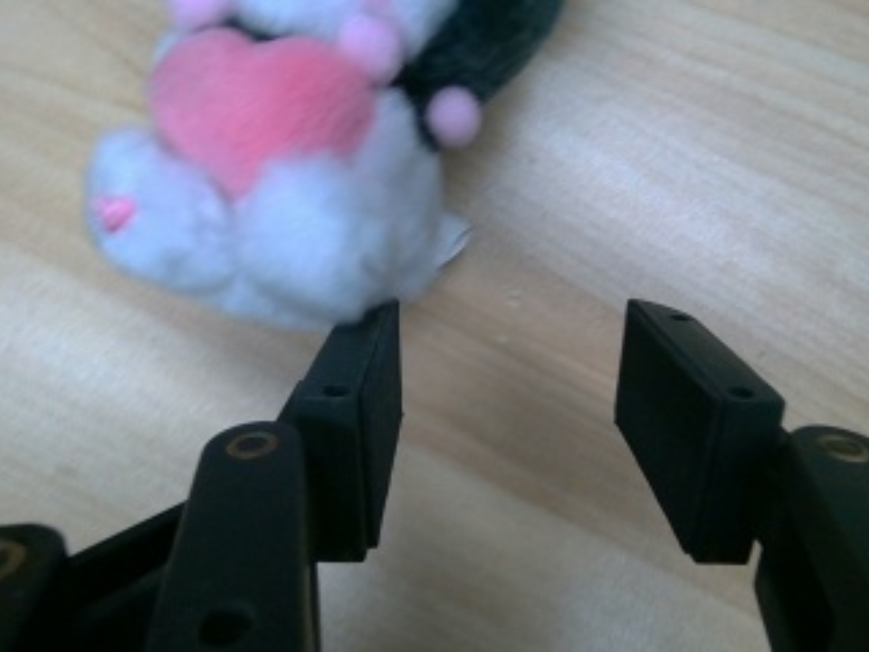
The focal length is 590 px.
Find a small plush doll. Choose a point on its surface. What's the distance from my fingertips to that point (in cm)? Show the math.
Where the fingertips would meet: pixel (510, 360), depth ≈ 11.2 cm
Small plush doll: pixel (267, 207), depth ≈ 8.3 cm
Forward = object depth - fingertip depth = 8.3 - 11.2 = -2.9 cm
Right of the fingertips ≈ -3.6 cm
Down from the fingertips ≈ -2.3 cm
Total distance = √(forward² + right² + down²) = √((-2.9)² + (-3.6)² + (-2.3)²) = 5.2 cm
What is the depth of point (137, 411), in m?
0.127
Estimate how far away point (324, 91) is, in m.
0.084
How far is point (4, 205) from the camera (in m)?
0.129
